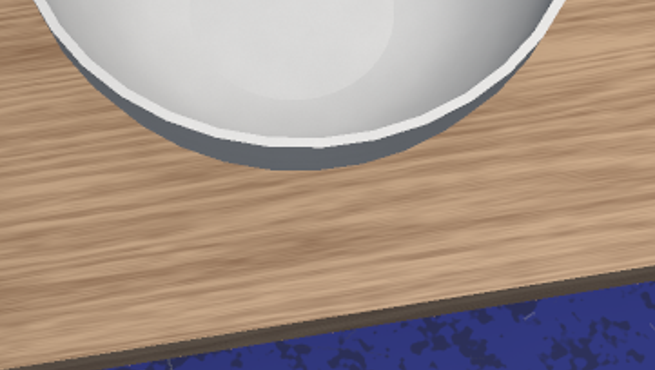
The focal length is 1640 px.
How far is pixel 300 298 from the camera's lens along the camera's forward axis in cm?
51.7

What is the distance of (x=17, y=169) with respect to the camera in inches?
20.92

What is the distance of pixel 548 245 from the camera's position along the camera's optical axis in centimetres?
52.8

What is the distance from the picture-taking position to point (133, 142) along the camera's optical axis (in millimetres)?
538

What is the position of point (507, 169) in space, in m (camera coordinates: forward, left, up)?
(0.539, -0.058, 0.005)

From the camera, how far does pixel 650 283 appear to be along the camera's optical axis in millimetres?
540

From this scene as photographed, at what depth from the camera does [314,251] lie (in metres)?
0.524

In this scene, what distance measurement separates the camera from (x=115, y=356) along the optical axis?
1.674 feet

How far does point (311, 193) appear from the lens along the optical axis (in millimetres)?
532

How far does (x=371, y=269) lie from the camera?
52.2 cm
